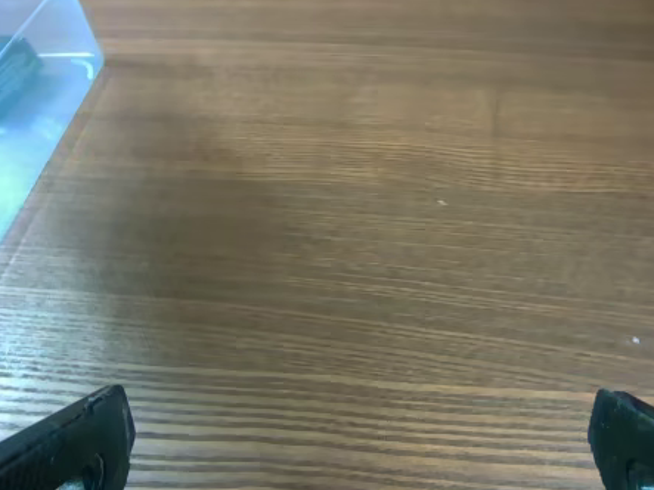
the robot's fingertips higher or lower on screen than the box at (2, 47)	Lower.
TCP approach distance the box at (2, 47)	0.197 metres.
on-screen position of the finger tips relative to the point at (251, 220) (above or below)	Below.
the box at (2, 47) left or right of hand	Left.
